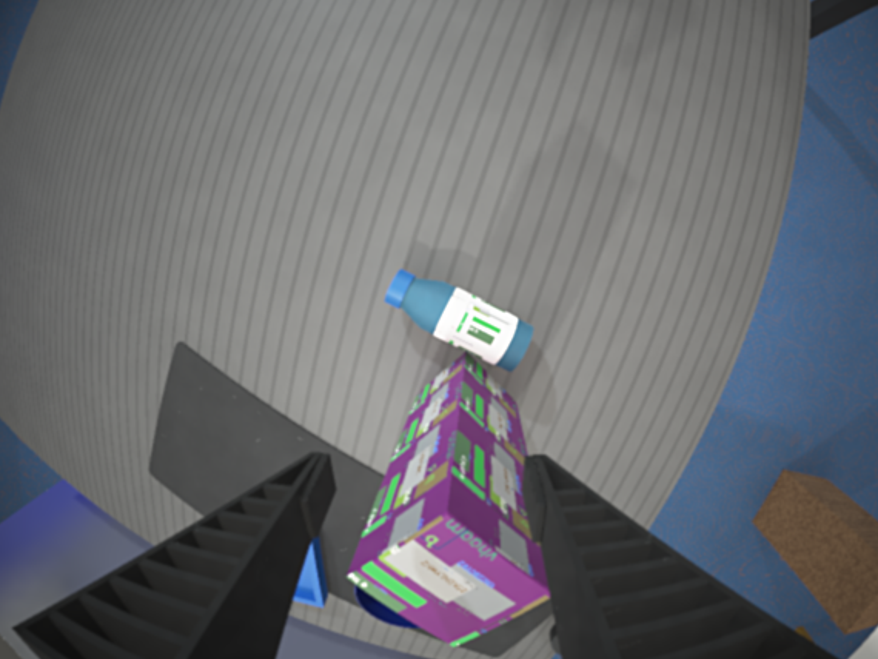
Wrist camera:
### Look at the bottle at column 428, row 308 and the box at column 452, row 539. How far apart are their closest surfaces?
0.006 meters

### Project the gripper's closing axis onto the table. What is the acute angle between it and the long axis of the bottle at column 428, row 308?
27 degrees

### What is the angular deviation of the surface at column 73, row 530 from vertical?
0 degrees

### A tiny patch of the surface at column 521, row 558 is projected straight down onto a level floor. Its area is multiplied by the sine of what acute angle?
1 degree

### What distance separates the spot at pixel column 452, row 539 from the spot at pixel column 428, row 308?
0.195 meters

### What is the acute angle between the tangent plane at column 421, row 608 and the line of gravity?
90 degrees

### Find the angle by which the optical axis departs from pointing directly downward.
14 degrees

